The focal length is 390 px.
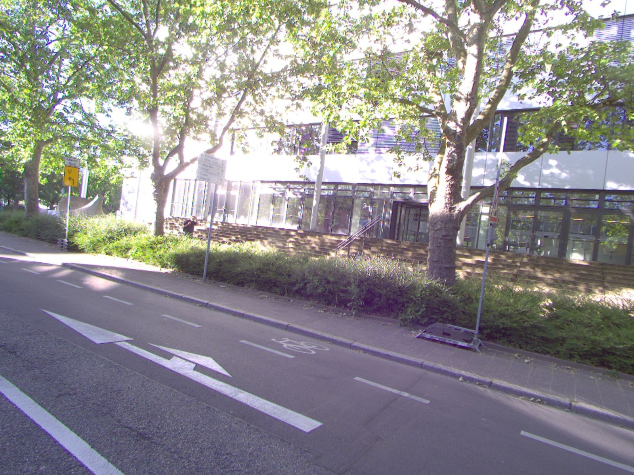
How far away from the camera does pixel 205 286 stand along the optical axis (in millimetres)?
10751

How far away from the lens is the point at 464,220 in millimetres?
8760

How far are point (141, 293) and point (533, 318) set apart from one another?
337 inches

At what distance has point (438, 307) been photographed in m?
7.91

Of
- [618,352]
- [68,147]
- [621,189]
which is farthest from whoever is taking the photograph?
[68,147]

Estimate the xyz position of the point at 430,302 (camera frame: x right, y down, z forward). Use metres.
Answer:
(2.35, 1.30, 8.02)

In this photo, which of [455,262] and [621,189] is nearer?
[455,262]

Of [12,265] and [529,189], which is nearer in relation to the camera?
[12,265]

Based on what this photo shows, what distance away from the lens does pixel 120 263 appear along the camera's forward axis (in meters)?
13.1

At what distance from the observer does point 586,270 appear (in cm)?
1330

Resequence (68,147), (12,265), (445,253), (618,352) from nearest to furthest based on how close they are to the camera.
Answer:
(618,352) → (445,253) → (12,265) → (68,147)

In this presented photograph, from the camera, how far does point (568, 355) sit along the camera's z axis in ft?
22.2

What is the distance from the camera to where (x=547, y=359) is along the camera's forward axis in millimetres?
6817

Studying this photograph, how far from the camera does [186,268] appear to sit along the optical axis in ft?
40.0

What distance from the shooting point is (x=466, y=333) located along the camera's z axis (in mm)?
7143

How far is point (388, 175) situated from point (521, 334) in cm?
1629

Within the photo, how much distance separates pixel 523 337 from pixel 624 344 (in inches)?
59.2

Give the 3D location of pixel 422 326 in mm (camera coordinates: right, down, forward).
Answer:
(2192, 1779, 8057)

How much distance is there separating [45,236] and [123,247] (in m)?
5.17

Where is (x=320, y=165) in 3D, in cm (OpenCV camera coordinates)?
(20, -363, 2053)

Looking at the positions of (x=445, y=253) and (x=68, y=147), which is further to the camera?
(x=68, y=147)

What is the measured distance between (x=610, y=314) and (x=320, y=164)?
15.1 meters

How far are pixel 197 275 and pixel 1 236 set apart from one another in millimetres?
13080
